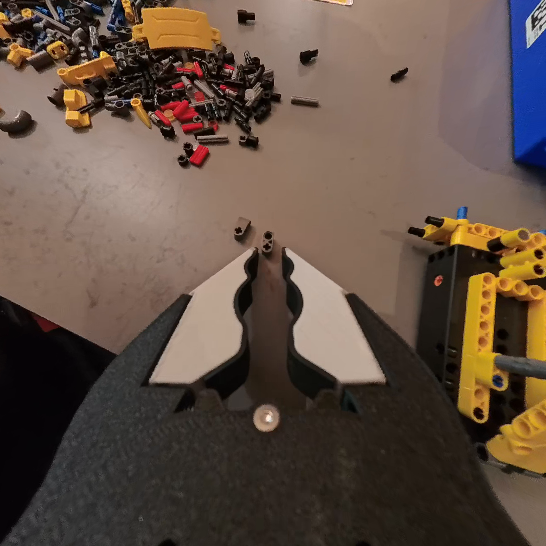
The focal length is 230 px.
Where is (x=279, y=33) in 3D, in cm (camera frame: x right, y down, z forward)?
(0.6, -22.8, 21.8)

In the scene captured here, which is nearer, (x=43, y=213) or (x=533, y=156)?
(x=43, y=213)

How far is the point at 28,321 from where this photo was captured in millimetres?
240

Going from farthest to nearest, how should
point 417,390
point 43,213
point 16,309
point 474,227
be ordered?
point 16,309 > point 43,213 > point 474,227 > point 417,390

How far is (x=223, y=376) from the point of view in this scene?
2.63 inches

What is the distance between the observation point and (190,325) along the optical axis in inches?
3.19

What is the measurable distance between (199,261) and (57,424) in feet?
0.62

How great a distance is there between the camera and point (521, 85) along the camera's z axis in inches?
7.84

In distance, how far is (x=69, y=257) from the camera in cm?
14.8

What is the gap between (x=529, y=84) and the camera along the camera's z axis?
190mm

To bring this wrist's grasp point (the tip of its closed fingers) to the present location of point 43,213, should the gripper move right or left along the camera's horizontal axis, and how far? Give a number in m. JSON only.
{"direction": "left", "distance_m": 0.156}

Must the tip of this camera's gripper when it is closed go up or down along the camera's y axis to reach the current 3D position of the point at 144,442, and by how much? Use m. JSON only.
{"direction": "down", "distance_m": 0.050}

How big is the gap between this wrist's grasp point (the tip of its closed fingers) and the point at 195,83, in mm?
160

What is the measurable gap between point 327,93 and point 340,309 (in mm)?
205

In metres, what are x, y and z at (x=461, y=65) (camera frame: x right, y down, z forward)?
(0.180, -0.197, 0.218)

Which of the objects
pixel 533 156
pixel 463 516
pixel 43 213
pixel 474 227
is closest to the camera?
pixel 463 516

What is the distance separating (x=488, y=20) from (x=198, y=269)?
387mm

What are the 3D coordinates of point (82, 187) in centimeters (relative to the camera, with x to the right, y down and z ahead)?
(-13.5, -6.1, 16.3)

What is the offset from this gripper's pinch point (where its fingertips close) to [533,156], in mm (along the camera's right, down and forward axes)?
(201, -76, 25)

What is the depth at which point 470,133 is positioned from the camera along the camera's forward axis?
19.5 cm

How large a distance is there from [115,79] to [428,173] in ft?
0.85

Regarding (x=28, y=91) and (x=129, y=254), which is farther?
(x=28, y=91)

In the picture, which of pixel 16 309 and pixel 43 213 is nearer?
pixel 43 213

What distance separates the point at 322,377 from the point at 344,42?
298 millimetres

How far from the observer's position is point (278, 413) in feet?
0.18

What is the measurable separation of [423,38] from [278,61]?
0.492 feet

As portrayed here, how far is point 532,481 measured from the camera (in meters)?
0.13
